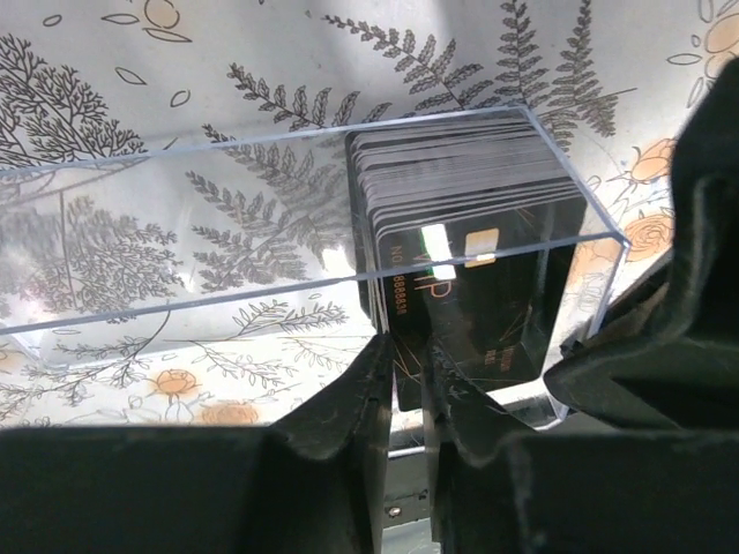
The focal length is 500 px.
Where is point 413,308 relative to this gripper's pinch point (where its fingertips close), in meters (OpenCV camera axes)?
(0.001, -0.012, -0.011)

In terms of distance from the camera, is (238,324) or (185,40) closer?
(185,40)

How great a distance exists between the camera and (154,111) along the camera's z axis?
0.460 feet

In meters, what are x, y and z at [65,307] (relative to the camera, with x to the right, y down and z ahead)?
(-0.110, 0.011, 0.190)

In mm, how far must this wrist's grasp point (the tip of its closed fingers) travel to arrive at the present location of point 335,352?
87

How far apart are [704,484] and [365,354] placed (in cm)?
9.7

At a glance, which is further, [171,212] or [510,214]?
[171,212]

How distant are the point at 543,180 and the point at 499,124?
0.028m

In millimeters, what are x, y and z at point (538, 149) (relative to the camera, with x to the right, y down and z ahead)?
(47, -35, 133)

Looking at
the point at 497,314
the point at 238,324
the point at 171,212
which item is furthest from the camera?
the point at 238,324

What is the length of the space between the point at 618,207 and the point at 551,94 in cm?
6.1

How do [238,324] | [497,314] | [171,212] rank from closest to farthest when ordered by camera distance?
[497,314], [171,212], [238,324]

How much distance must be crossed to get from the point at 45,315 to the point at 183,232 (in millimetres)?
67

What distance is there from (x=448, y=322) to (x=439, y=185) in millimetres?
40

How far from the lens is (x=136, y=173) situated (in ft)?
0.504

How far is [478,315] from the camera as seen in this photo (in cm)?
14.2

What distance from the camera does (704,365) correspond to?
9.2 centimetres

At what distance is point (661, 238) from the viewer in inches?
7.78

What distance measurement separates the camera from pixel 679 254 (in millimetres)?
60

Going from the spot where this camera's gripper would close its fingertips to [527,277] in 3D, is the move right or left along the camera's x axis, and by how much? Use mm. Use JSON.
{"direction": "right", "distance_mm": 32}

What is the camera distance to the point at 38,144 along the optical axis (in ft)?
0.474

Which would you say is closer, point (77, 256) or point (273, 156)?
point (273, 156)

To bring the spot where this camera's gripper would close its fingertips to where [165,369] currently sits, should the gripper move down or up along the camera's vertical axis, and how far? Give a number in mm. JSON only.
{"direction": "down", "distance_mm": 20}

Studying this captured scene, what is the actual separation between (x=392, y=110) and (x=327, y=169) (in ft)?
0.091

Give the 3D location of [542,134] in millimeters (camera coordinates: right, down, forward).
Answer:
(49, -40, 137)

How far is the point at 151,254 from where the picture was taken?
0.579 feet

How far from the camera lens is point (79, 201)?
0.519ft
